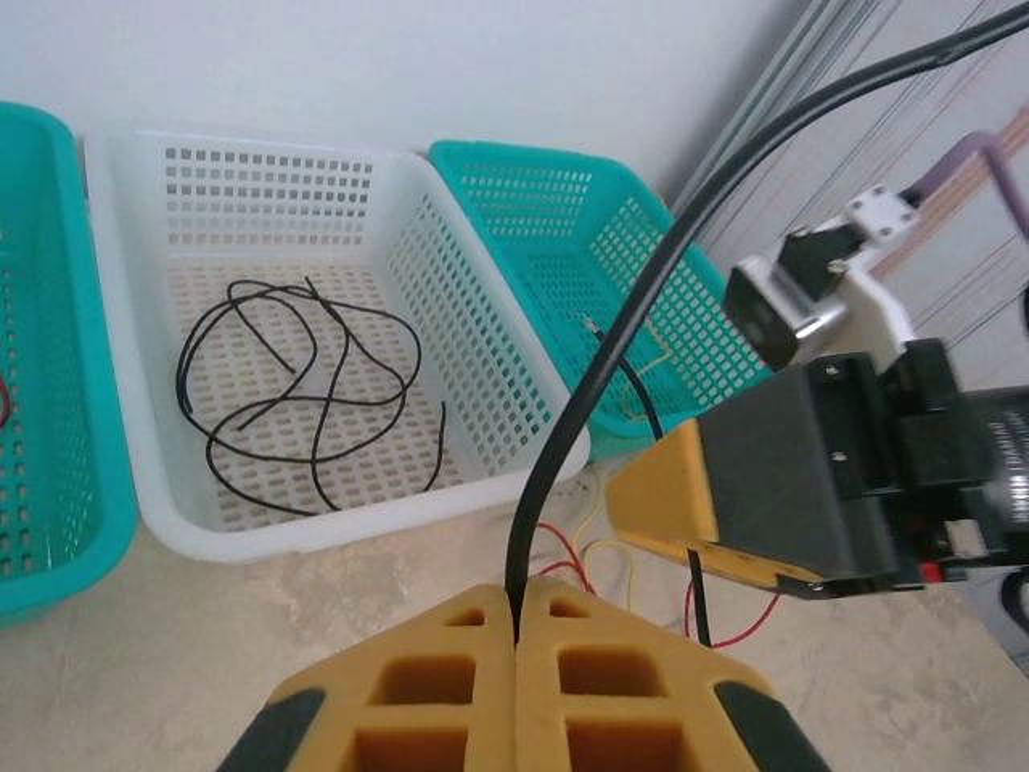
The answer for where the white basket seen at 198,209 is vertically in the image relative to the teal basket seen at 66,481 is up.
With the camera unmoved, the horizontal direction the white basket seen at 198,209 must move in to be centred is right.
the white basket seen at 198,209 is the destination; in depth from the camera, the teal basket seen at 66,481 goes farther
